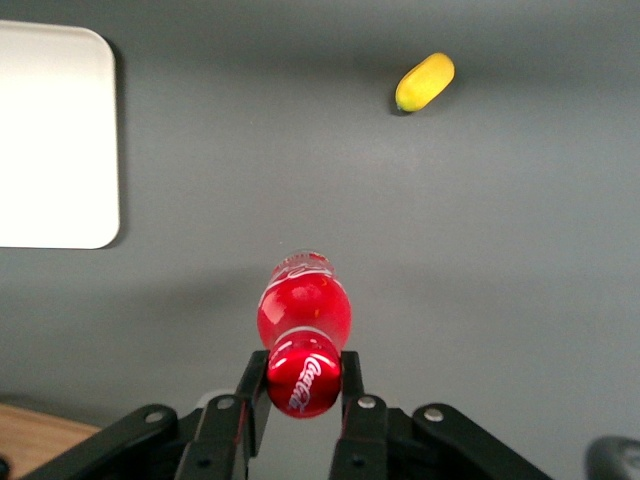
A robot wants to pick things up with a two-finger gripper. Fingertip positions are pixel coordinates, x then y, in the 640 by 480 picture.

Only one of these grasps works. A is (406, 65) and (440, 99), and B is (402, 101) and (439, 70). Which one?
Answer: A

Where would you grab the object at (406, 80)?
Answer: [[405, 66], [436, 104]]

